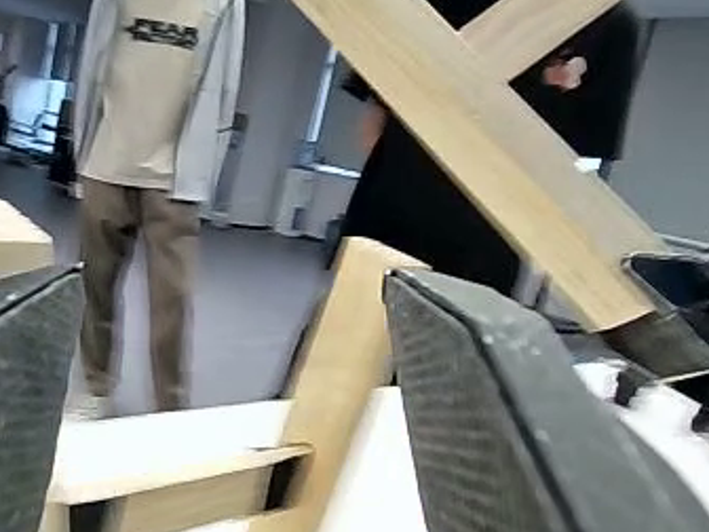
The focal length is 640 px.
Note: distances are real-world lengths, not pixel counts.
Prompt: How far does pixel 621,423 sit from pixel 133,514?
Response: 0.190 metres

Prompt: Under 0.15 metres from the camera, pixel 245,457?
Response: No

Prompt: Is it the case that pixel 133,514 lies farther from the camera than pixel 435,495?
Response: Yes

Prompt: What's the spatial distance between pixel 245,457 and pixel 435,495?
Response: 0.194 metres

